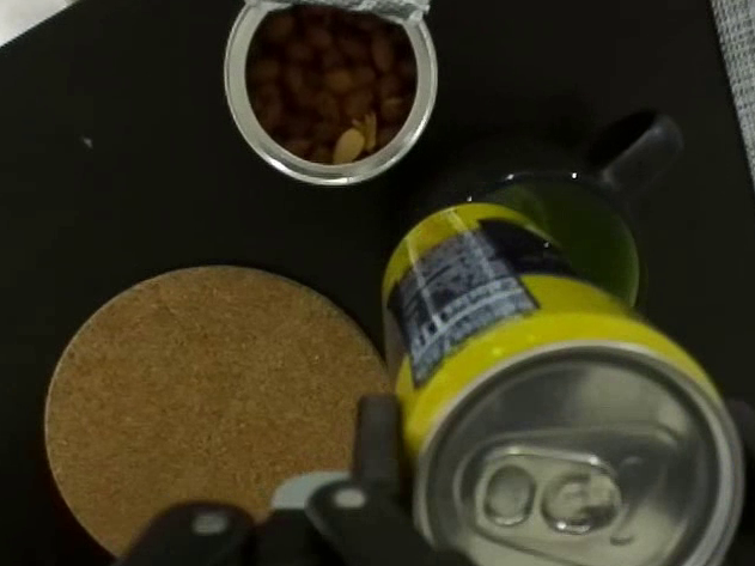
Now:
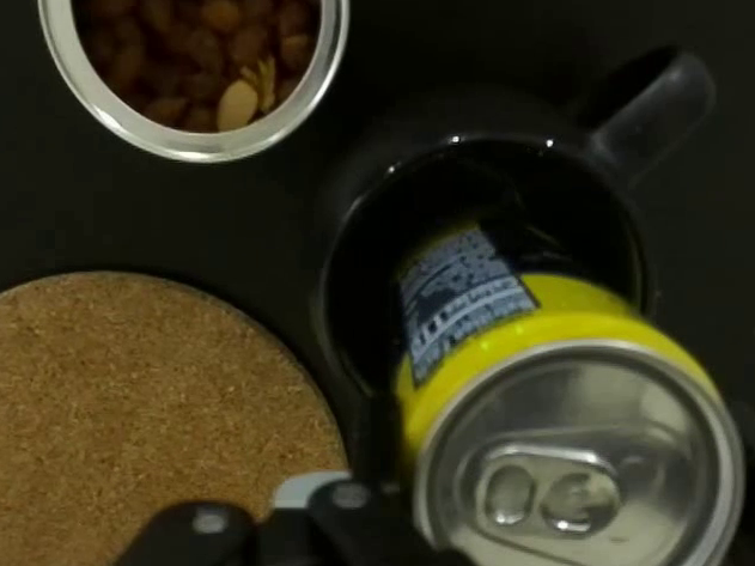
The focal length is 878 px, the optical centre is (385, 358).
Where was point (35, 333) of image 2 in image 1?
[170, 311]
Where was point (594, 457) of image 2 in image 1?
moved
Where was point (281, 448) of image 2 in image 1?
[352, 403]
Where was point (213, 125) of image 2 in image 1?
[330, 159]
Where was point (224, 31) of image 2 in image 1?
[340, 93]
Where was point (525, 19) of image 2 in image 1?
[545, 88]
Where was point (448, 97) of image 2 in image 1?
[502, 144]
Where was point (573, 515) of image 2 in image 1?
moved
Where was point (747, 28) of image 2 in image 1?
[701, 98]
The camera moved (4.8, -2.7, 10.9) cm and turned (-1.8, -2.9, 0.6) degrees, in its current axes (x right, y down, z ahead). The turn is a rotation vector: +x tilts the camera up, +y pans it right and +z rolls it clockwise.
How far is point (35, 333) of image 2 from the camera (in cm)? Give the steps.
Same point in image 1: (170, 311)
Lens distortion: small
With the camera's turn undone = (170, 311) rotated by (1.8, 2.9, -0.6) degrees = (216, 286)
Parallax in x = 216 − 35 = 181 px
Pixels from centre = 216 − 385 = -169 px
Depth = (focal length × move right − pixels from centre × move ahead) / parallax = (878 × 4.8 − (-169) × 10.9) / 181 = (4214.4 − (-1842.1)) / 181 = 6056.5 / 181 = 33.5 cm
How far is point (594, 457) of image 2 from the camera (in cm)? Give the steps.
Same point in image 1: it moved, so can't triangulate
Estimated depth ≈ 14.4 cm
